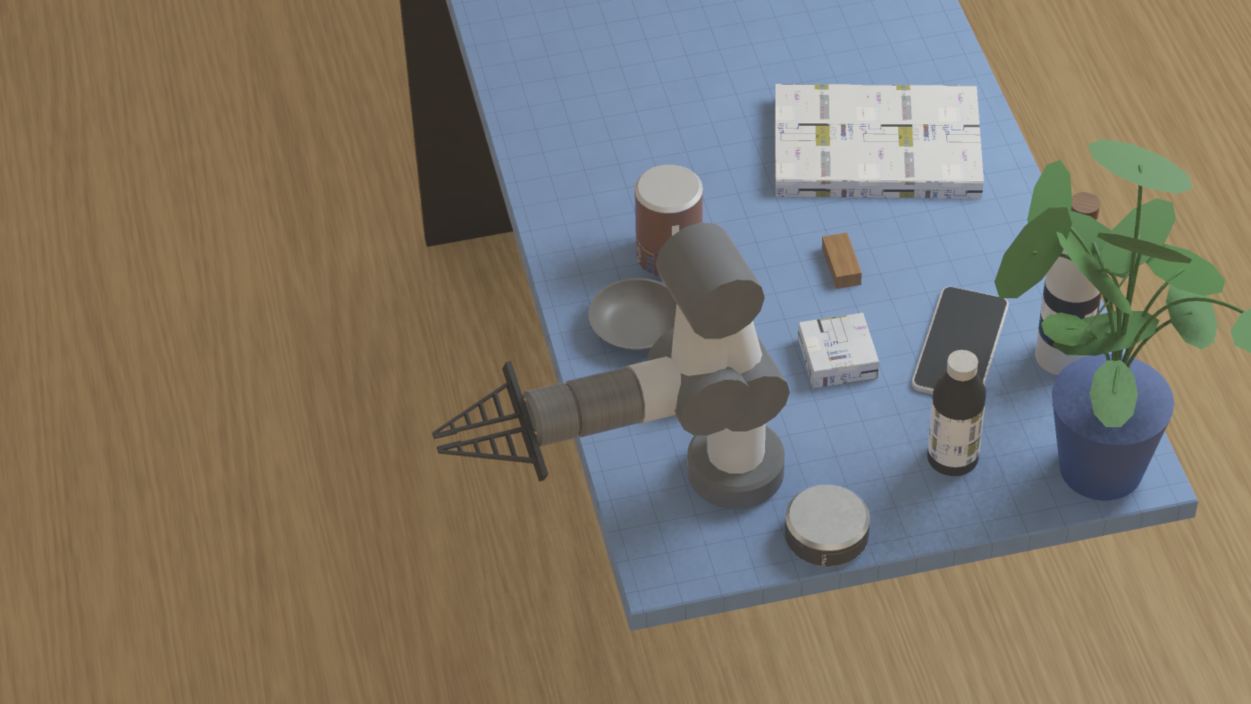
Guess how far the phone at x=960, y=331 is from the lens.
9.9 feet
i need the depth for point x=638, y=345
9.9 feet
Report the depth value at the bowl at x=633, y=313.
10.0 feet
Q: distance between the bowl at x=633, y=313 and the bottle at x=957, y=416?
1.4 feet
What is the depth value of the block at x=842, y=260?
10.1 feet
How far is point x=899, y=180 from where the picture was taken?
10.3 feet
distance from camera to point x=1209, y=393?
13.5 feet
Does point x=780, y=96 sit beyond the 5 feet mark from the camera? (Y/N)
Y
